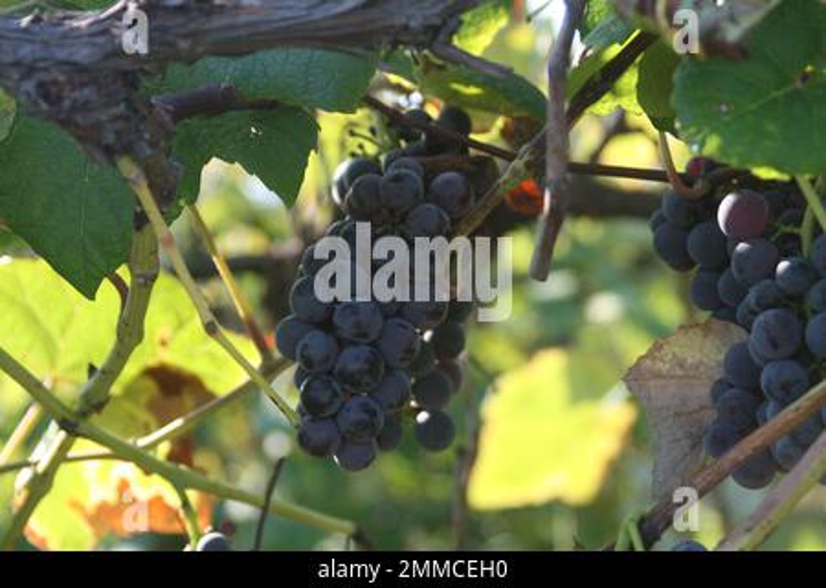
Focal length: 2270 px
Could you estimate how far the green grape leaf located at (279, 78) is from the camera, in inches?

33.4 in from the camera.

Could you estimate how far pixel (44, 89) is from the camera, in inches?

28.1 in from the camera.

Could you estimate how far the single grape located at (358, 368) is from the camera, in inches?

31.5 in from the camera.

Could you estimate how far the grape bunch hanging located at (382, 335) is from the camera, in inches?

32.0 in from the camera.

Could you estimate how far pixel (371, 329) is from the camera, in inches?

31.6 in from the camera.

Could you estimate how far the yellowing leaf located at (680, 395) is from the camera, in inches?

33.1 in from the camera.

